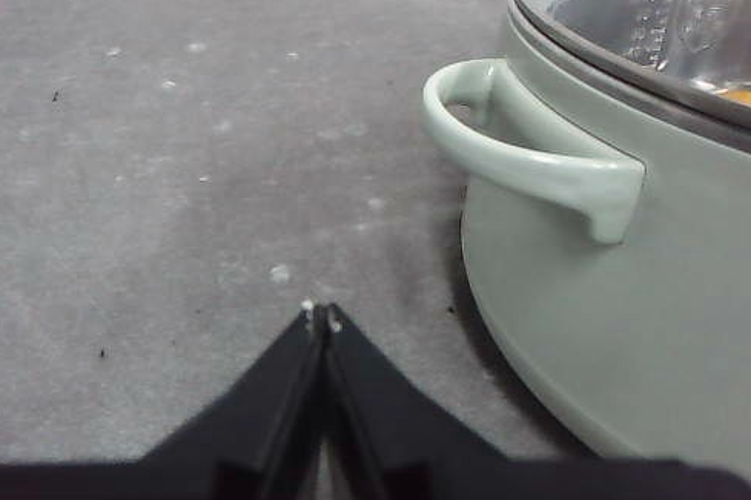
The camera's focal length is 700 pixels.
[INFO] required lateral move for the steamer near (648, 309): right
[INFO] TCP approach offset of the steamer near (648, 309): 1.8in
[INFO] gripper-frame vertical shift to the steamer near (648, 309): down by 0.9in
